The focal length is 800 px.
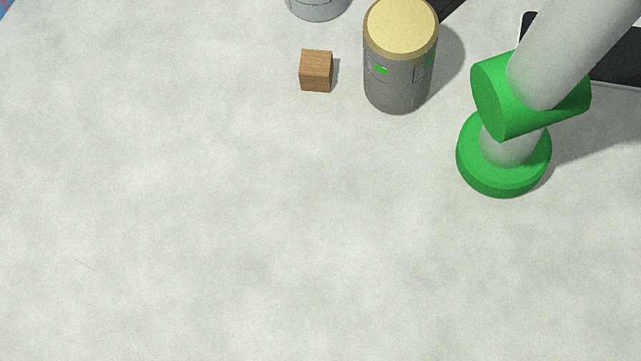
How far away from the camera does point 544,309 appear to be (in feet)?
2.367

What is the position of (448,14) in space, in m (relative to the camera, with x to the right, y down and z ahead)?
(0.131, -0.170, 0.823)

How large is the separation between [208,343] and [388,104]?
0.280 metres

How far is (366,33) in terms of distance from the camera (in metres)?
0.690

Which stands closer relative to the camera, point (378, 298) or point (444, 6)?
point (378, 298)

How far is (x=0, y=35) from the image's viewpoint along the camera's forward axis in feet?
2.793

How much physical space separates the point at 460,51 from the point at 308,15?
15.9cm

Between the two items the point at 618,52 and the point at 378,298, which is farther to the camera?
the point at 618,52

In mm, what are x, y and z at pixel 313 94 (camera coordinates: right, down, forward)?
(-7, -87, 807)

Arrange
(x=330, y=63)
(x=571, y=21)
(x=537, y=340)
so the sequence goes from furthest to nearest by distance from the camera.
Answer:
(x=330, y=63), (x=537, y=340), (x=571, y=21)

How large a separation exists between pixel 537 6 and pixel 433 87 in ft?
0.467

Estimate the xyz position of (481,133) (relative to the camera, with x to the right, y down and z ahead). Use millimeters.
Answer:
(145, -42, 725)

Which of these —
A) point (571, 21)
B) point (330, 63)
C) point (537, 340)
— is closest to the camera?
point (571, 21)

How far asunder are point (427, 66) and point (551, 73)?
199mm

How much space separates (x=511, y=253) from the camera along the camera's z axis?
29.16 inches

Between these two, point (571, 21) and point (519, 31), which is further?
point (519, 31)

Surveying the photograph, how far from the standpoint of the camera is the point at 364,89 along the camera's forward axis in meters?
0.794

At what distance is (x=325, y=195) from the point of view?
77.0 centimetres

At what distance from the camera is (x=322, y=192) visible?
771 mm

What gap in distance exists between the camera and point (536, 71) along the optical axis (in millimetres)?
542

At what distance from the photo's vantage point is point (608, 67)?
2.587 feet

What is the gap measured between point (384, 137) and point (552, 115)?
8.20 inches

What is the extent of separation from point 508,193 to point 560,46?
0.268 meters
